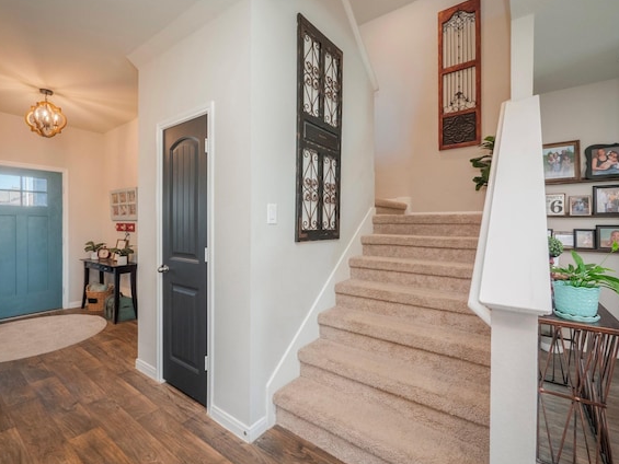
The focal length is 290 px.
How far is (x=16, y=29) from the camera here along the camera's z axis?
2.07 m

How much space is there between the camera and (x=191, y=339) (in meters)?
2.09

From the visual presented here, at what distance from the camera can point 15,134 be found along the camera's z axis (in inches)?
150

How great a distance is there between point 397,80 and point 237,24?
2.87 meters

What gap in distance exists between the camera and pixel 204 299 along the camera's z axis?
1990 mm

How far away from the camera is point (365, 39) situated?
4.26 meters

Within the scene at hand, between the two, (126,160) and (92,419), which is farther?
(126,160)

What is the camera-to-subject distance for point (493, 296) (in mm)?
968

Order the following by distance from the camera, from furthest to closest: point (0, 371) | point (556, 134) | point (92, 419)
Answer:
point (556, 134) > point (0, 371) > point (92, 419)

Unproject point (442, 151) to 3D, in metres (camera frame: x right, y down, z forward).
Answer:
(1.64, -1.00, 3.70)

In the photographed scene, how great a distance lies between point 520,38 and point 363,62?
125 cm

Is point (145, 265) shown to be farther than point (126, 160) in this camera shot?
No

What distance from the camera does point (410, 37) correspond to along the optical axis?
3.87 metres

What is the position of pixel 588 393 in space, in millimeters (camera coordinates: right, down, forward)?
(1657, 961, 1816)

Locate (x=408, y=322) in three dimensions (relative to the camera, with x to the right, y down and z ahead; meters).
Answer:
(0.65, 0.60, 1.99)

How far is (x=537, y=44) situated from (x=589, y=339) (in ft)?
8.22

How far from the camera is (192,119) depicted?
206cm

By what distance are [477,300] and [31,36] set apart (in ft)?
11.2

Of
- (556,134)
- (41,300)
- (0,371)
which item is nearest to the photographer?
(0,371)

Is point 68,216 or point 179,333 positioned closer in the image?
point 179,333

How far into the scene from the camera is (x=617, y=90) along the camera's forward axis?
10.1ft

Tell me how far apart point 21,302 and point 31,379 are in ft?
7.54

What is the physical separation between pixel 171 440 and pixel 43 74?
3.43 meters
